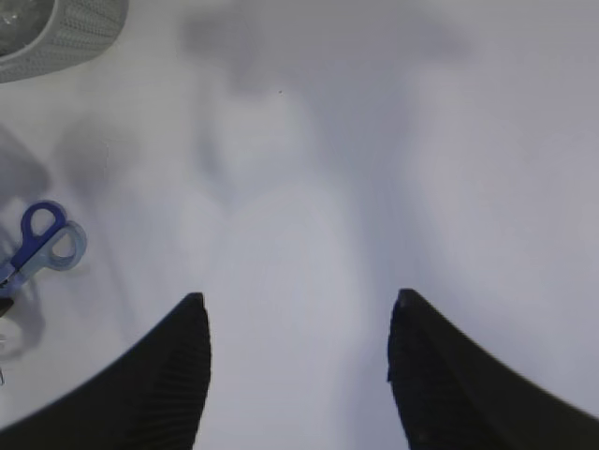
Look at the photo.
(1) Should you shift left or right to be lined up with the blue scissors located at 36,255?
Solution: The answer is left.
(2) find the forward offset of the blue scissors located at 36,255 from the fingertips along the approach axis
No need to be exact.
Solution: 19 centimeters more.
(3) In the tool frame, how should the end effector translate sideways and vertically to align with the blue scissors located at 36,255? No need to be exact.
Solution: It's 18 centimeters to the left and 10 centimeters down in the gripper's frame.
